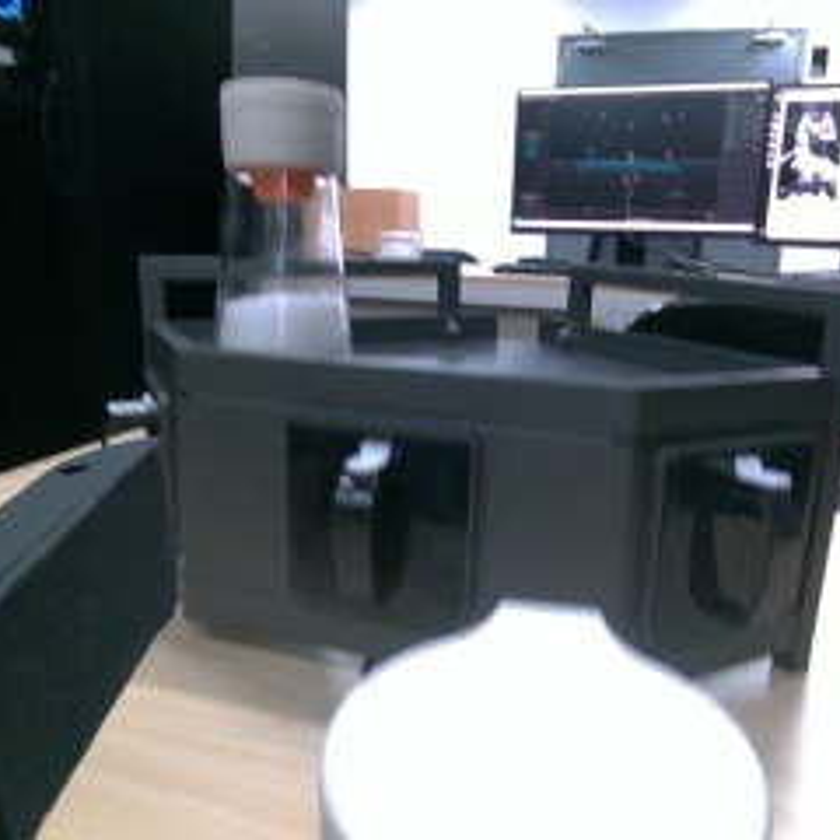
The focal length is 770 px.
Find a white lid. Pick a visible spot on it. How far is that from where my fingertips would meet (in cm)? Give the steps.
Where the fingertips would meet: at (508, 464), depth ≈ 11.2 cm
White lid: at (278, 113), depth ≈ 26.5 cm
Forward = object depth − fingertip depth = 26.5 − 11.2 = 15.3 cm
Right of the fingertips ≈ -6.8 cm
Down from the fingertips ≈ -11.3 cm
Straight-line distance = √(forward² + right² + down²) = √(15.3² + (-6.8)² + (-11.3)²) = 20.2 cm
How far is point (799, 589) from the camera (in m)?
0.24
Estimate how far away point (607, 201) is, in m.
1.93
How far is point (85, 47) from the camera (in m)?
1.56
